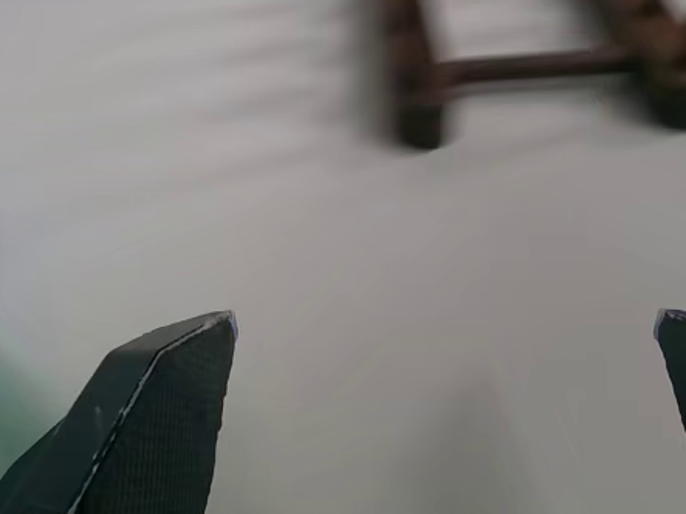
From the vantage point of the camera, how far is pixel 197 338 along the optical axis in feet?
0.288

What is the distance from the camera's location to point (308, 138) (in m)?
0.213

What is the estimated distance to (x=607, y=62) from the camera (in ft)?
0.735

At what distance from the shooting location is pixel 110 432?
2.52 inches

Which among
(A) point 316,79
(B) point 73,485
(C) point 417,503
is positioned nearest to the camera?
(B) point 73,485

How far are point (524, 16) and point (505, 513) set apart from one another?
211 millimetres

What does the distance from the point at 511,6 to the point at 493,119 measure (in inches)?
3.16

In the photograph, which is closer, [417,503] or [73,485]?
[73,485]

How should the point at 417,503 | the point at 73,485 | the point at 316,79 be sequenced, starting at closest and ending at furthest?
the point at 73,485 → the point at 417,503 → the point at 316,79

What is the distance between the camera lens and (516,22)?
0.826 ft

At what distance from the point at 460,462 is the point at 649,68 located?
16.8 centimetres

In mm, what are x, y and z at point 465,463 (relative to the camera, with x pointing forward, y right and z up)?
(122, 25, -42)

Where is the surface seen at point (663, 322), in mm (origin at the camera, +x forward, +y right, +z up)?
(97, 53, -11)

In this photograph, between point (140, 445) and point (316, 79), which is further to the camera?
point (316, 79)

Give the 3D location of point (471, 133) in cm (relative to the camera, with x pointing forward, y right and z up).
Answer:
(20.6, 4.3, 4.1)

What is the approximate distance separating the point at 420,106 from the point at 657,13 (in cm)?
10.8

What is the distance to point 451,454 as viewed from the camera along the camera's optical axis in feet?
0.407

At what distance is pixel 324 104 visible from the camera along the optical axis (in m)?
0.224

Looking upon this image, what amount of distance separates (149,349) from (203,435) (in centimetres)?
1.7

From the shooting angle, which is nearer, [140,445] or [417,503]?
[140,445]

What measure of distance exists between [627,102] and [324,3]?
5.41 inches

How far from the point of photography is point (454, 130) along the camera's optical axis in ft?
0.684

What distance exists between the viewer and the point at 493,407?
131 millimetres
